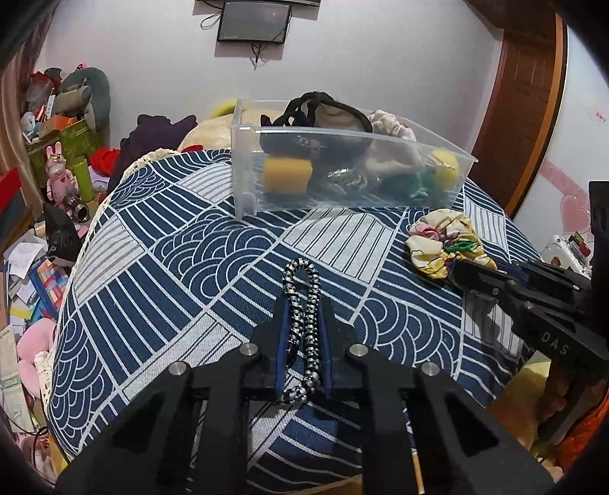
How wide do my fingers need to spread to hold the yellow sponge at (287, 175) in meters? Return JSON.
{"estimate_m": 0.037}

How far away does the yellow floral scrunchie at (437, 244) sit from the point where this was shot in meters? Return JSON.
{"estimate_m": 0.151}

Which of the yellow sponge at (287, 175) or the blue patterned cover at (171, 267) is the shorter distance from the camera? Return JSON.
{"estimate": "blue patterned cover"}

